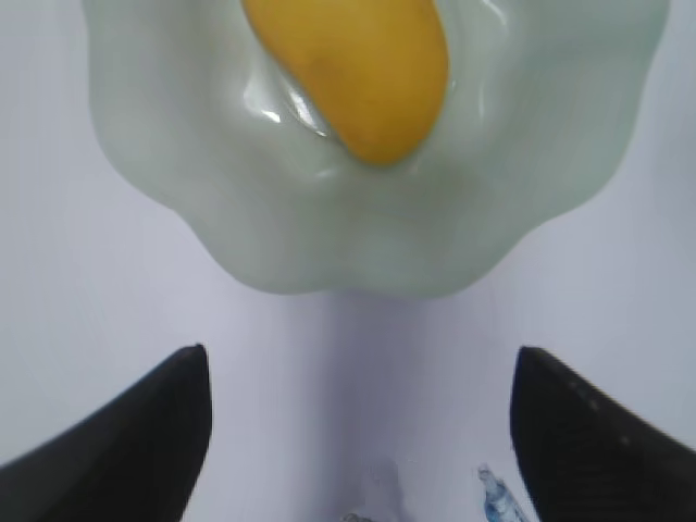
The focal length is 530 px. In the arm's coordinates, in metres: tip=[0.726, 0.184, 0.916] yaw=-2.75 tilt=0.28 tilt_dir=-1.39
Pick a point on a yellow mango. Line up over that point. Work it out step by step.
Yellow mango: pixel (371, 60)
Going straight down, the gripper lands at: (337, 282)
Gap right in the image ~ 0.010 m
Gap up in the image ~ 0.090 m
Image right, in the arm's axes = (cos(yaw), sin(yaw)) = (cos(-2.75), sin(-2.75)) = (-0.924, -0.382)
Image up, in the arm's axes = (-sin(yaw), cos(yaw)) = (0.382, -0.924)
Move = gap right * image right + gap up * image up = 0.010 * (-0.924, -0.382) + 0.090 * (0.382, -0.924) = (0.025, -0.087) m
Target = tip + move = (0.726, 0.184) + (0.025, -0.087) = (0.751, 0.097) m
Distance to move = sqrt(0.025**2 + (-0.087)**2) = 0.091 m
Lined up already (within 0.02 m)? 0.091 >= 0.02, so no
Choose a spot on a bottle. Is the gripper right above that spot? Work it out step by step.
Bottle: pixel (504, 500)
Going straight down, the gripper lands at: (337, 282)
Gap right in the image ~ 0.083 m
Gap up in the image ~ -0.108 m
Image right, in the arm's axes = (cos(yaw), sin(yaw)) = (cos(-2.75), sin(-2.75)) = (-0.924, -0.382)
Image up, in the arm's axes = (-sin(yaw), cos(yaw)) = (0.382, -0.924)
Move = gap right * image right + gap up * image up = 0.083 * (-0.924, -0.382) + (-0.108) * (0.382, -0.924) = (-0.118, 0.068) m
Target = tip + move = (0.726, 0.184) + (-0.118, 0.068) = (0.608, 0.252) m
Distance to move = sqrt((-0.118)**2 + 0.068**2) = 0.136 m
Lined up (within 0.02 m)? 0.136 >= 0.02, so no
